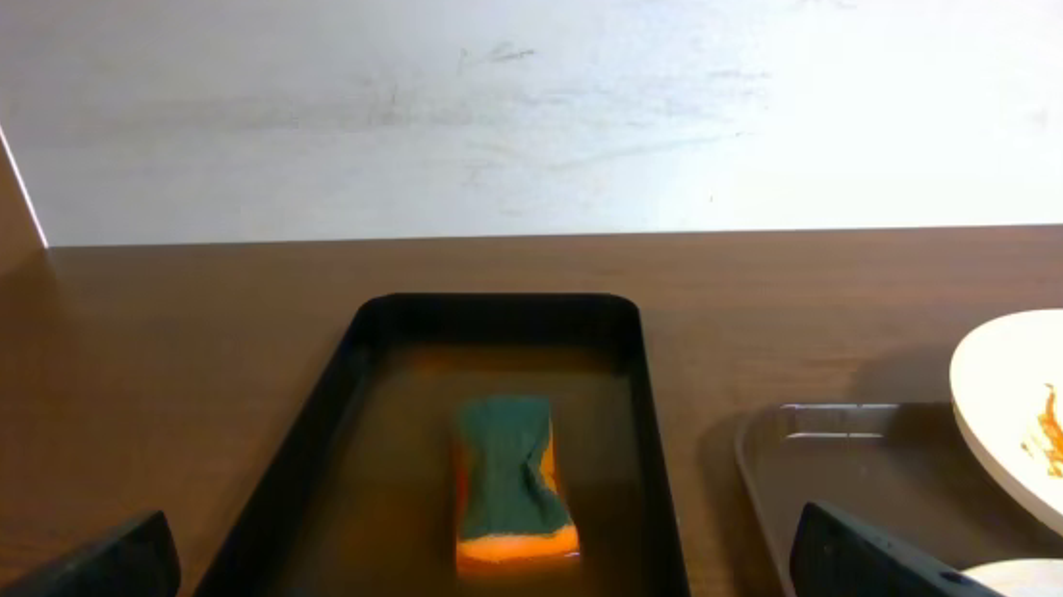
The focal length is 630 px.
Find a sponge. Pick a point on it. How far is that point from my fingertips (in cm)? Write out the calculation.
Where the fingertips would meet: at (483, 540), depth: about 9.5 cm
Sponge: at (515, 520), depth: about 28.3 cm
Forward = object depth - fingertip depth = 28.3 - 9.5 = 18.8 cm
Right of the fingertips: about 1.3 cm
Down from the fingertips: about 5.8 cm
Distance = sqrt(forward^2 + right^2 + down^2) = sqrt(18.8^2 + 1.3^2 + 5.8^2) = 19.7 cm
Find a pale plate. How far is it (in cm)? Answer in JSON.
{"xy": [1050, 586], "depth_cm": 24.4}
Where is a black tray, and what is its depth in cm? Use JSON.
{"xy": [330, 586], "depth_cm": 28.2}
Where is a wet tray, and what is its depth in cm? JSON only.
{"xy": [869, 459], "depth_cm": 33.2}
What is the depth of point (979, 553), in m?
0.28
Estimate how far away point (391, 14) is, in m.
0.53
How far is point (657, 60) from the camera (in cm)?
53.5
